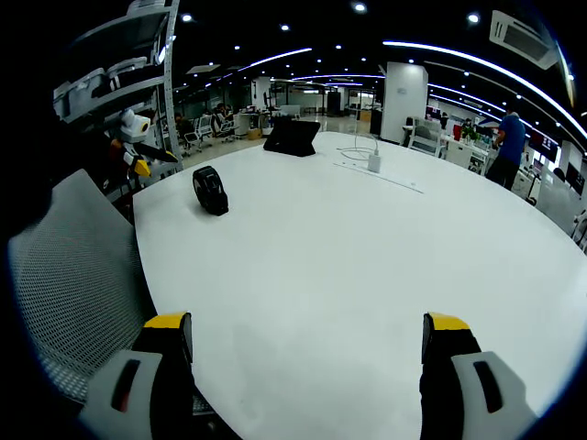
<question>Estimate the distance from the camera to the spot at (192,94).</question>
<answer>about 186.2 inches</answer>
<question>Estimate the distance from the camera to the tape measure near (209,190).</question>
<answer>about 13.3 inches</answer>
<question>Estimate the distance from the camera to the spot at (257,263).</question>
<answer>about 10.3 inches</answer>
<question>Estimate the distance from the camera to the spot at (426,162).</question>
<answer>about 28.0 inches</answer>
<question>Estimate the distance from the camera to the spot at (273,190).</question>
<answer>about 17.6 inches</answer>
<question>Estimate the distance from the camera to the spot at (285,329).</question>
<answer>about 7.2 inches</answer>
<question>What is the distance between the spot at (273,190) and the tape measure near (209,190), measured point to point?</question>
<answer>about 6.1 inches</answer>
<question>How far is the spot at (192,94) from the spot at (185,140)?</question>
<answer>about 112.7 inches</answer>
